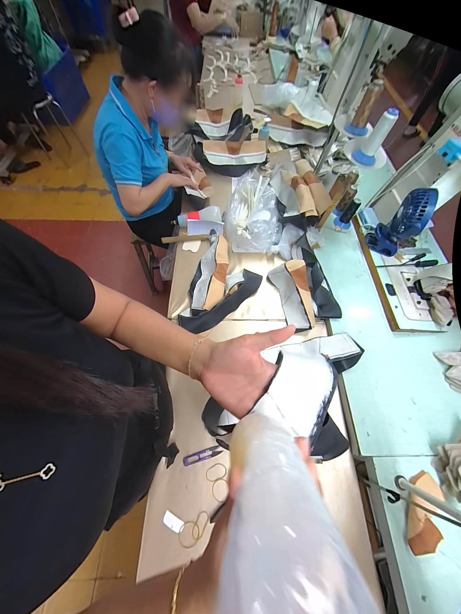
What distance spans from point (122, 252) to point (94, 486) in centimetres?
200.3

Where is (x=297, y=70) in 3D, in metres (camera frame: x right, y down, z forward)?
(0.415, -1.473, 1.275)

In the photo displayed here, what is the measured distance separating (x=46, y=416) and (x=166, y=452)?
1.066ft

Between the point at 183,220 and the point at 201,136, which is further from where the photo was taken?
the point at 201,136

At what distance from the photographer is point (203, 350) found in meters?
0.268

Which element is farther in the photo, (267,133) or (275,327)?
(267,133)

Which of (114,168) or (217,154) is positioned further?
(217,154)

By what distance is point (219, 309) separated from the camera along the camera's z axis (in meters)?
0.675

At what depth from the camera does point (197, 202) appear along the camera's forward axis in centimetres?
86.3

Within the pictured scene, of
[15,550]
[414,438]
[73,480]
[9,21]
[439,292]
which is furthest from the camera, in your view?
[9,21]

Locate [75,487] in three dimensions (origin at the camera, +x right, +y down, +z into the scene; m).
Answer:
(-0.135, 0.158, 0.179)

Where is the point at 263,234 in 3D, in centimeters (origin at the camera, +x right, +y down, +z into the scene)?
(12.3, -26.6, 75.5)

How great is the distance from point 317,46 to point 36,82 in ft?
6.886

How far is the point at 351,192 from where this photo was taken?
811mm

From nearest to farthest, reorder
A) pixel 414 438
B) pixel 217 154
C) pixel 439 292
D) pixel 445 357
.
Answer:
pixel 414 438, pixel 445 357, pixel 439 292, pixel 217 154

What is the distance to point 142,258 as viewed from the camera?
4.040 feet

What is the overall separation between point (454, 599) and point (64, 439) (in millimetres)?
825

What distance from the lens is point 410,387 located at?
596mm

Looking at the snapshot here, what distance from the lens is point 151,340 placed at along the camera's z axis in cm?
31.2

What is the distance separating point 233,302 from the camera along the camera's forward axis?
0.701 m

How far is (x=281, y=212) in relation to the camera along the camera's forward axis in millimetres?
791

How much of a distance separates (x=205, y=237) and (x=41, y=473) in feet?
2.565

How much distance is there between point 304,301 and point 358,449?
0.427 metres
